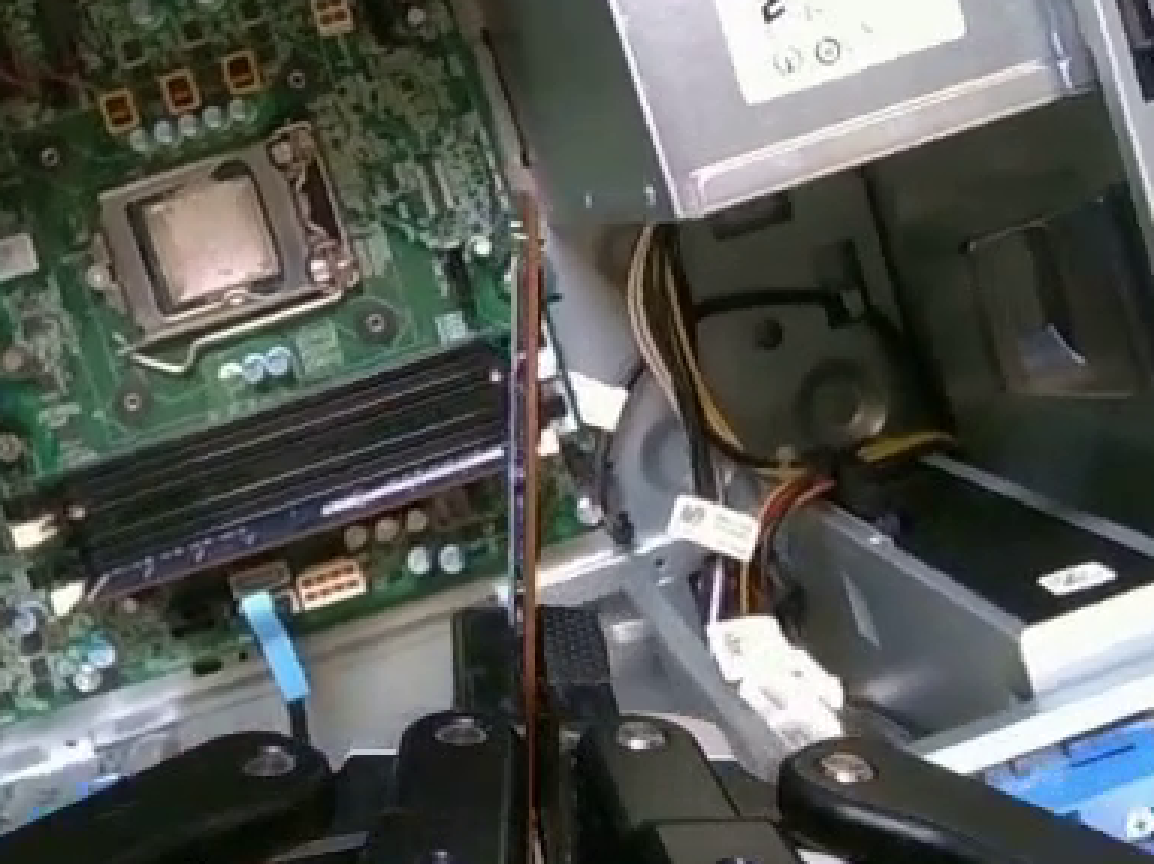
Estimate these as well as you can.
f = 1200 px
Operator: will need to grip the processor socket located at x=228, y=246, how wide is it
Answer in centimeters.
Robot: 6.8
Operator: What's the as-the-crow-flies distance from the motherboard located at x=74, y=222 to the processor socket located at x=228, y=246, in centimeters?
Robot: 4.6
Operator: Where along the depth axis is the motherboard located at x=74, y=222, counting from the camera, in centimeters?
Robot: 34.9
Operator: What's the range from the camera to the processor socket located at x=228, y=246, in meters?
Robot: 0.347
